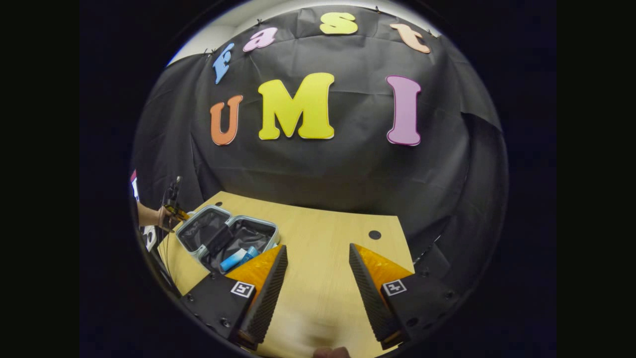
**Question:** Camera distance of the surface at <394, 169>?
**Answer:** About 0.653 m

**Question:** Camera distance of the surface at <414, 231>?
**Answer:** About 0.788 m

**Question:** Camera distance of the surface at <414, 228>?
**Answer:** About 0.776 m

